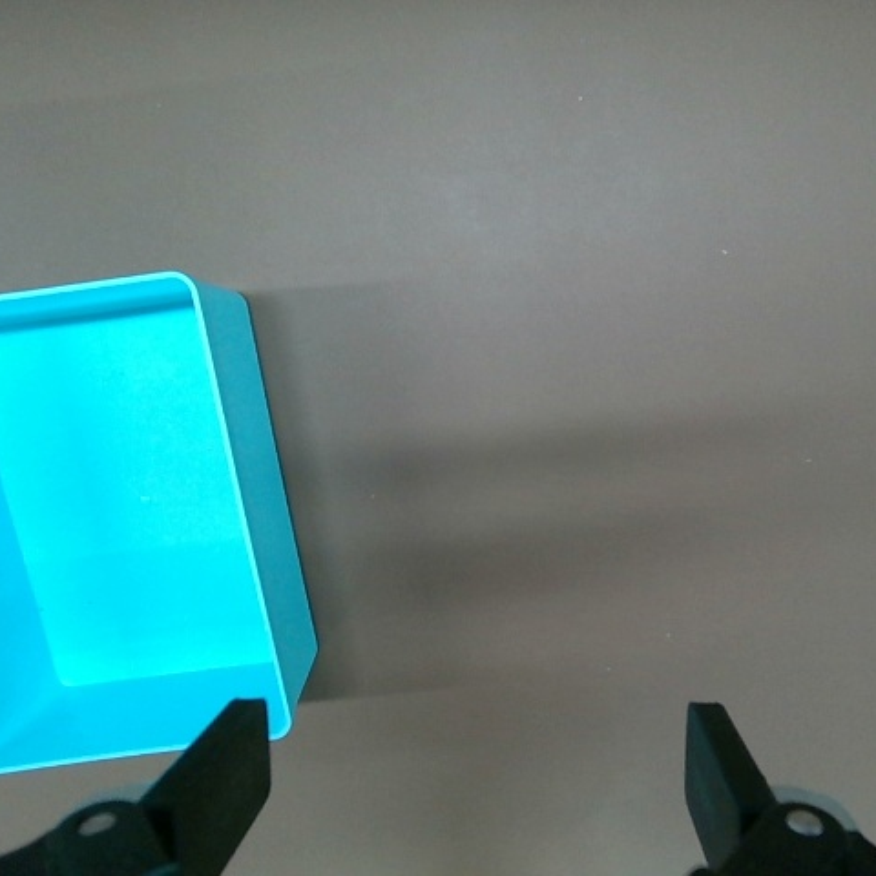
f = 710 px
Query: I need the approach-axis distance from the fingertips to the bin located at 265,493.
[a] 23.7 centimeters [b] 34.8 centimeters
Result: [b] 34.8 centimeters
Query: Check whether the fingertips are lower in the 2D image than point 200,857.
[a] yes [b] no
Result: [b] no
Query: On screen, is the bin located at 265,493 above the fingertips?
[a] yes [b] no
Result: [a] yes
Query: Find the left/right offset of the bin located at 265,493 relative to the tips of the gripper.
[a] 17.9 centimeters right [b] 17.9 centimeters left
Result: [b] 17.9 centimeters left
